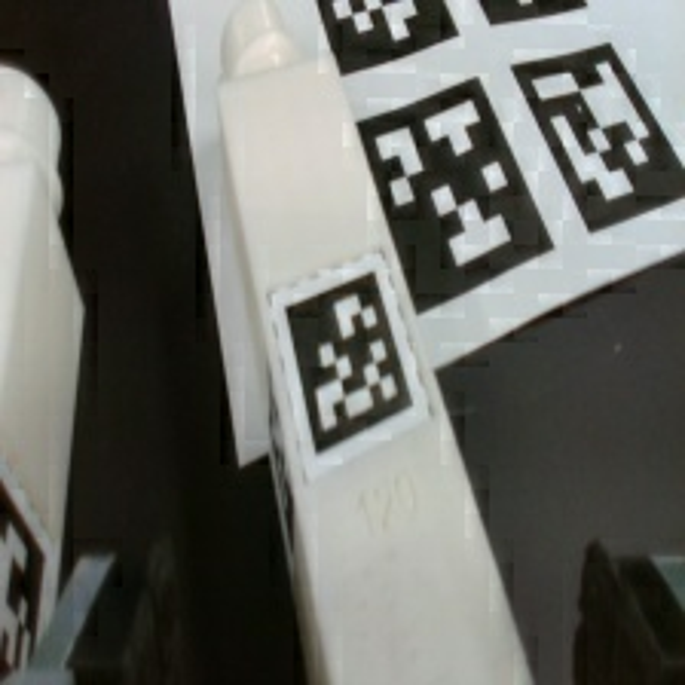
| measured distance the white square plastic post leg at (347, 362) to the point at (469, 105) | 0.10 m |
| the white square plastic post leg at (347, 362) camera range | 0.09 m |
| the point at (429, 460) camera depth | 0.09 m |
| the point at (530, 652) camera depth | 0.11 m |
| real distance the point at (530, 652) to the point at (429, 460) | 0.04 m |
| shallower of the point at (539, 249) and the point at (665, 126) | The point at (539, 249) |
